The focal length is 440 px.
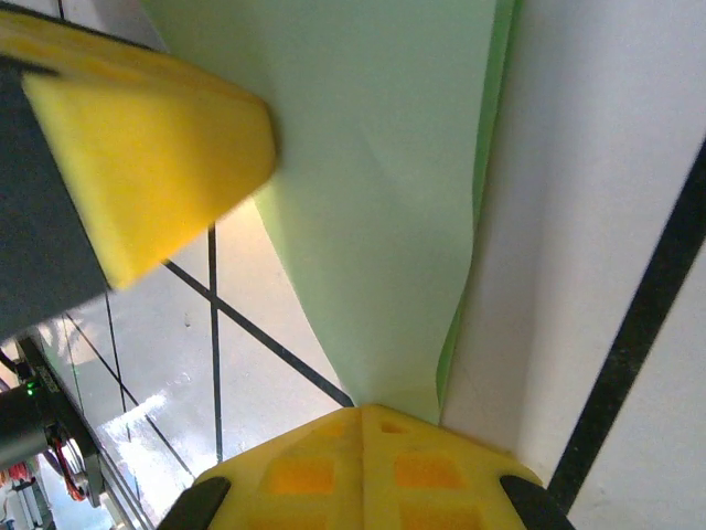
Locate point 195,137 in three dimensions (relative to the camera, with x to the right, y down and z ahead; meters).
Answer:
(-0.027, -0.023, 0.075)

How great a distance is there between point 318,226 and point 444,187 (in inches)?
1.20

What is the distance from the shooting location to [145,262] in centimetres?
7.6

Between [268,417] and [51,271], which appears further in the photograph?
[268,417]

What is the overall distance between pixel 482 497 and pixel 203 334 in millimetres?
108

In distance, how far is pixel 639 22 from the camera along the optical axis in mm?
46

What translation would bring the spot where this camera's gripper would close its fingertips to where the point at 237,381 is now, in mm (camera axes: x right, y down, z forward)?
(-37, 0, 41)

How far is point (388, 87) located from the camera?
0.226 feet

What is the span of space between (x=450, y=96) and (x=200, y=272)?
3.76 inches

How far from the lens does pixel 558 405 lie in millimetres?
63

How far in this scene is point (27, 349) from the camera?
418 millimetres

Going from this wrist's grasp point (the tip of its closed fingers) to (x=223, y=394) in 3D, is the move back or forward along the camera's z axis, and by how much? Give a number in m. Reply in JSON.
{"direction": "forward", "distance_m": 0.051}

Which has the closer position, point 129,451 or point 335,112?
point 335,112

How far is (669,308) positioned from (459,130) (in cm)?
3.5

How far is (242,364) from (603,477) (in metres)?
0.096

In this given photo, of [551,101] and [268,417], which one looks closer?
[551,101]

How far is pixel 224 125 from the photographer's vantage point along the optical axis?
79 mm

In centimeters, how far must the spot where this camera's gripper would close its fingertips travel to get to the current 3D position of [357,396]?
0.7

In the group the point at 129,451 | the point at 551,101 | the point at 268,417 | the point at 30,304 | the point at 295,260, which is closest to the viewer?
the point at 551,101

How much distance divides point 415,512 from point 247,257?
0.241 ft

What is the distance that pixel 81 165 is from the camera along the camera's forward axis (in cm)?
6.4

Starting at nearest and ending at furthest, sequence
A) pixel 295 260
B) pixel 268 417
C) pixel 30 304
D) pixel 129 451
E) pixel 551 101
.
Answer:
1. pixel 551 101
2. pixel 30 304
3. pixel 295 260
4. pixel 268 417
5. pixel 129 451

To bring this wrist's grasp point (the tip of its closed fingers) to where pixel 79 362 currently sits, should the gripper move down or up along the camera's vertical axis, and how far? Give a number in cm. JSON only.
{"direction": "down", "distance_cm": 2.9}

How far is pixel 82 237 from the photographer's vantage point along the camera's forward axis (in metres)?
0.070

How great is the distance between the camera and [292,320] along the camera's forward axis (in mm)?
105

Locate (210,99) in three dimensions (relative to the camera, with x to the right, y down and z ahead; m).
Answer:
(-0.025, -0.030, 0.076)

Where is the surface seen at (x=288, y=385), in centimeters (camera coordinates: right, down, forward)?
(-1.7, 3.0, 11.4)
